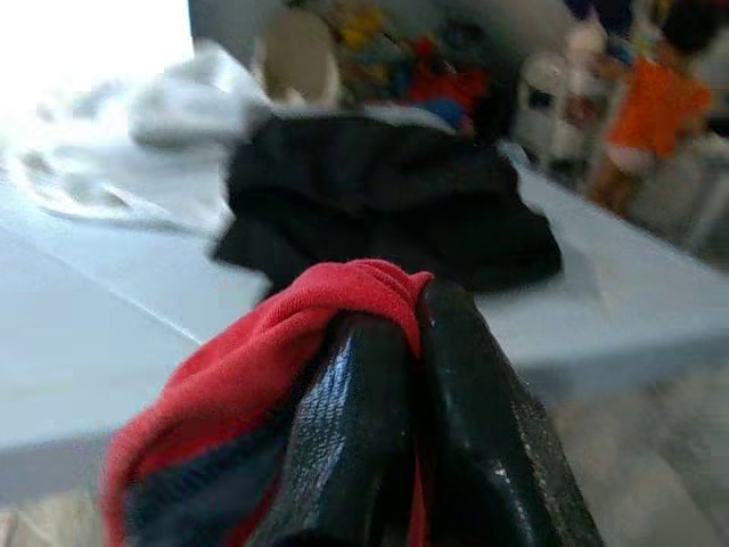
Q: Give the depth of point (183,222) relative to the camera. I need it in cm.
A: 39.6
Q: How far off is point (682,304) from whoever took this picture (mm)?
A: 386
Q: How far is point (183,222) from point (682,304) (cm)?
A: 43.1
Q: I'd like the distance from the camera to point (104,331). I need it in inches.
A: 11.2
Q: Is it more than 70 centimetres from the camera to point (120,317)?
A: No.
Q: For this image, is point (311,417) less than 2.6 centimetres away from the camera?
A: No.
